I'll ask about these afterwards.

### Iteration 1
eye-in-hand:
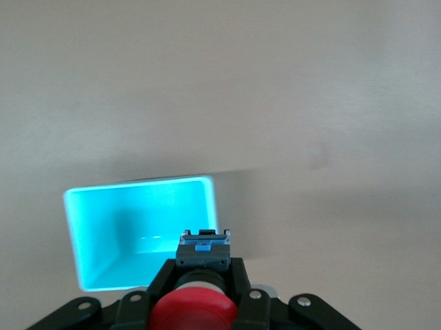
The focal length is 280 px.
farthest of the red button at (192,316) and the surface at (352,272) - the surface at (352,272)
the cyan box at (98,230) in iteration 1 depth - 31.5 cm

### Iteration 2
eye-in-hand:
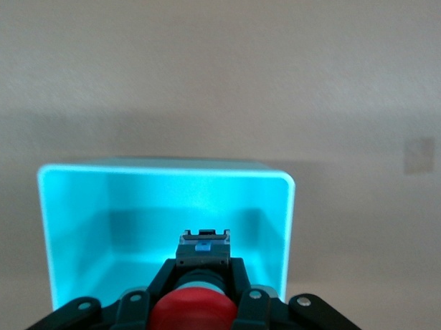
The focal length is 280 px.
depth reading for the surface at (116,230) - 23.8 cm
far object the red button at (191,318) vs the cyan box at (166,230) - the cyan box
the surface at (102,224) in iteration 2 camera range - 22.5 cm
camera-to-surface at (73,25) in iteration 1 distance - 32.5 cm
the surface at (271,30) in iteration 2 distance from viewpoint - 20.7 cm
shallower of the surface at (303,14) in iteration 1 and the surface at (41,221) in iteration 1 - the surface at (303,14) in iteration 1
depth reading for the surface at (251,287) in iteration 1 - 12.6 cm
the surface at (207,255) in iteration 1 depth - 14.6 cm
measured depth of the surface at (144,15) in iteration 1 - 31.8 cm
